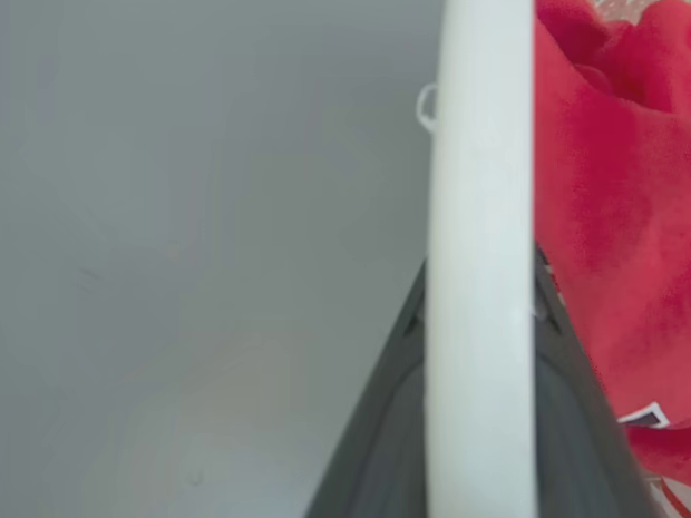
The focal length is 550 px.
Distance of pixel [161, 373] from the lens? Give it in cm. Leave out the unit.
26.9

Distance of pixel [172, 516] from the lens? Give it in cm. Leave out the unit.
26.6

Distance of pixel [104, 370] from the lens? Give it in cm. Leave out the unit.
26.9

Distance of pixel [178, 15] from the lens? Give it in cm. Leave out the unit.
27.5

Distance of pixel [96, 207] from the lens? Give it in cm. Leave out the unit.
27.3

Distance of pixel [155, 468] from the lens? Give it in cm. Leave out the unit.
26.8

